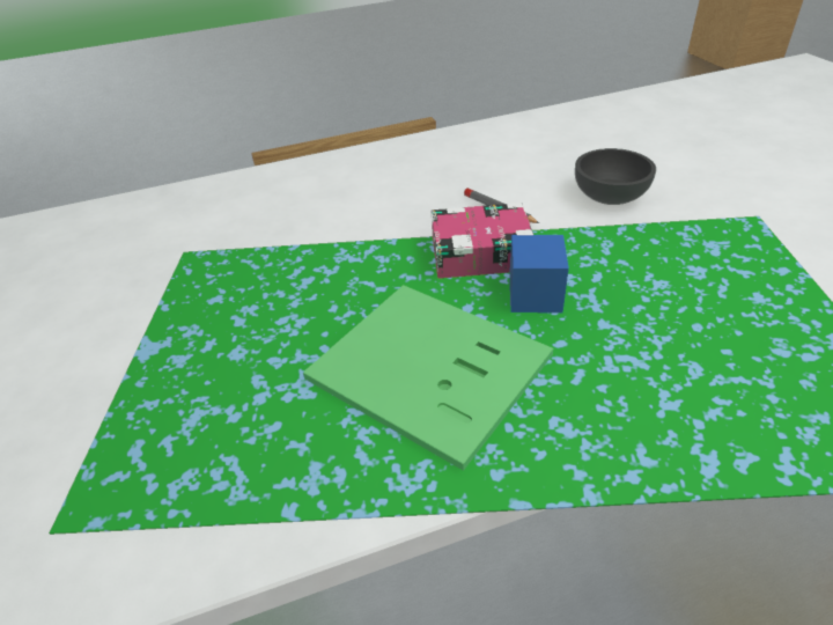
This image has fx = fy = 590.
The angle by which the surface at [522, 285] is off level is 90 degrees.
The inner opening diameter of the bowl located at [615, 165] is 75 millimeters.
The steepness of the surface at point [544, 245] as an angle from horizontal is 0 degrees.
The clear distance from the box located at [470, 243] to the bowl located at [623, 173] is 82 millimeters.
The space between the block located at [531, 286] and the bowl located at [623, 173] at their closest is 127 millimeters.
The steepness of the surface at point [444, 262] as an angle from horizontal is 90 degrees.
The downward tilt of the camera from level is 41 degrees.
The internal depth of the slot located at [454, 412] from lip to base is 3 millimeters.
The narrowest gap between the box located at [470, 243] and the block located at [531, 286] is 8 millimeters.
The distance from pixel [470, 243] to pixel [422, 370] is 146 millimeters.
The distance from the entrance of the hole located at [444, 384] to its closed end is 5 millimeters.
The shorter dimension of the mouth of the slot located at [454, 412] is 8 millimeters.
